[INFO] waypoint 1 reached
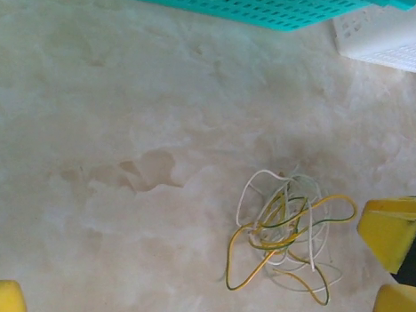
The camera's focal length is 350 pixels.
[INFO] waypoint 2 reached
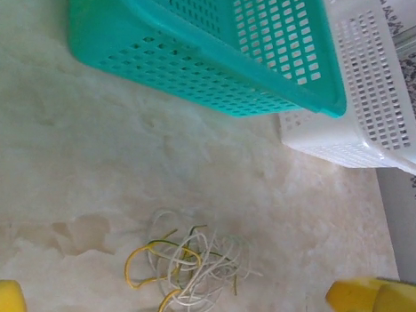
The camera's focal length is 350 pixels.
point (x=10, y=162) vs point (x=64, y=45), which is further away point (x=64, y=45)
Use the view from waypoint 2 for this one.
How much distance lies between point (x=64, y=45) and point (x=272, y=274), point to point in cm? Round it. 28
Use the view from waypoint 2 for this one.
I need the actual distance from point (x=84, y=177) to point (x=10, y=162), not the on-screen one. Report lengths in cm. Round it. 5
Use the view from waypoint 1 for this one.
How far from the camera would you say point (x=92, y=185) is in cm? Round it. 20
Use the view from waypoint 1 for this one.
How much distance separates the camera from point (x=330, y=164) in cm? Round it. 34
